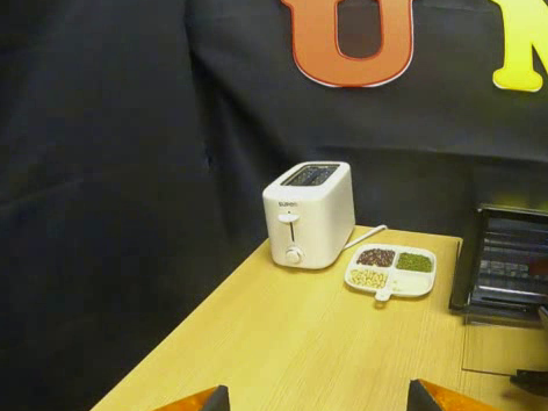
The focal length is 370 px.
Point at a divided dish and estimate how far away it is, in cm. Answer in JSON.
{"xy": [393, 269], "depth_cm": 60.5}
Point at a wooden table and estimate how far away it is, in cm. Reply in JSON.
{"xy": [303, 357], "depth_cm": 45.5}
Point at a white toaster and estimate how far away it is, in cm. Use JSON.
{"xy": [310, 214], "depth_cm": 58.6}
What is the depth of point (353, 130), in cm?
74.5
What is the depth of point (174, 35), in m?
0.654
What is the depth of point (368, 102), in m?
0.709
